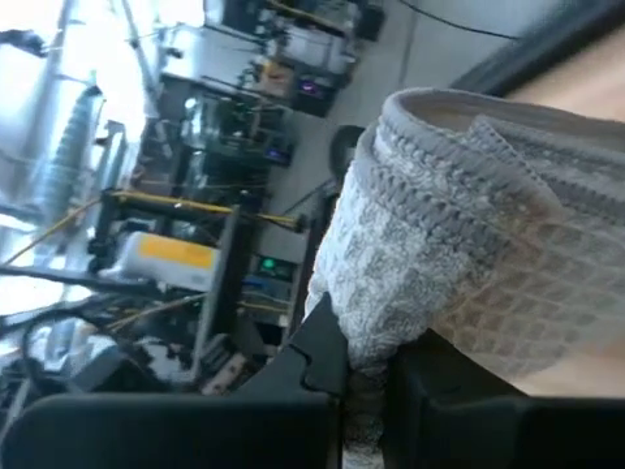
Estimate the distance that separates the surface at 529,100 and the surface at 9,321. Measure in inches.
roughly 157.5 in
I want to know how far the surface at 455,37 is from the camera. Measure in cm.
Around 226.8 cm.
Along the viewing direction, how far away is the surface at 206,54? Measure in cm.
It's roughly 401.8 cm from the lens.
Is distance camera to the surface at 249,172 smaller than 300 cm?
Nope
